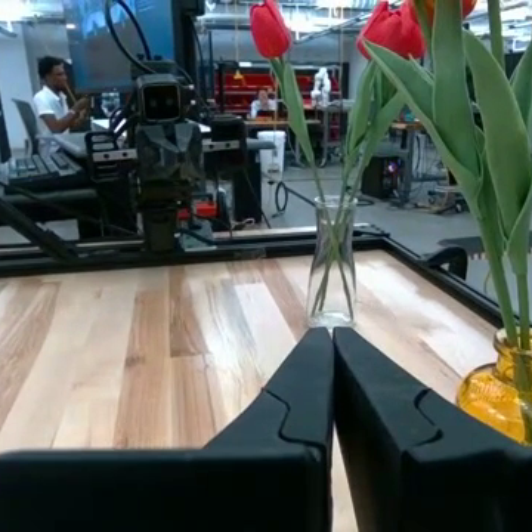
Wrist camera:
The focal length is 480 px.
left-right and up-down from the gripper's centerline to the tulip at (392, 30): Right 7.7 cm and up 10.2 cm.
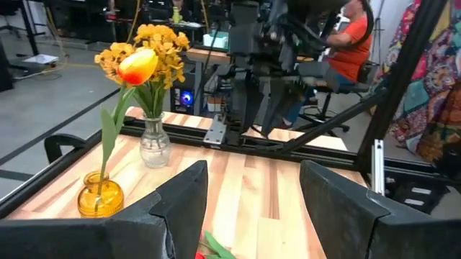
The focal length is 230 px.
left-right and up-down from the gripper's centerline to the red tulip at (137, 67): Left 11.8 cm and up 3.4 cm.
